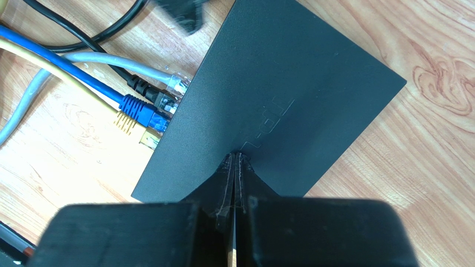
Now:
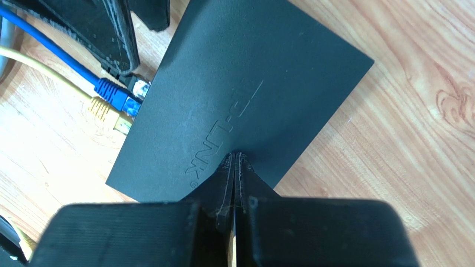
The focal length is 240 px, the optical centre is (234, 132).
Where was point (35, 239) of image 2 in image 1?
[35, 242]
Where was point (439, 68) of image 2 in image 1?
[413, 44]
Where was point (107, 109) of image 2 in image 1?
moved
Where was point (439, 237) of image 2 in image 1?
[426, 213]
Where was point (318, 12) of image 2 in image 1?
out of view
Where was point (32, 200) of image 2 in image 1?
[28, 206]
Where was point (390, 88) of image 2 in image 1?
hidden
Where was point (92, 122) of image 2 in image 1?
[78, 124]
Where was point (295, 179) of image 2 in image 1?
hidden
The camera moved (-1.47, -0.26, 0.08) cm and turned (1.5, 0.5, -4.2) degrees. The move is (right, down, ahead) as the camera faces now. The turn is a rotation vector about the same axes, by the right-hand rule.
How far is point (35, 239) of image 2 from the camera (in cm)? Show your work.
Same point in image 1: (35, 242)
Lens distortion: small
With the camera's turn undone = (35, 242) rotated by (-1.5, -0.5, 4.2) degrees = (21, 235)
Shift in x = 21 - 35 = -14 px
Pixels from centre = 21 - 234 = -213 px
Depth = (focal length * move right - pixels from centre * move ahead) / shift = (240 * (-1.47) - (-213) * 0.08) / (-14) = (-352.8 - (-17.04)) / (-14) = -335.76 / (-14) = 24.0 cm
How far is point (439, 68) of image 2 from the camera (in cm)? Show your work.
Same point in image 1: (413, 44)
Lens distortion: small
With the camera's turn undone = (413, 44) rotated by (-1.5, -0.5, 4.2) degrees = (414, 65)
Shift in x = 414 - 439 = -25 px
Pixels from centre = 414 - 234 = 180 px
Depth = (focal length * move right - pixels from centre * move ahead) / shift = (240 * (-1.47) - 180 * 0.08) / (-25) = (-352.8 - 14.4) / (-25) = -367.2 / (-25) = 14.7 cm
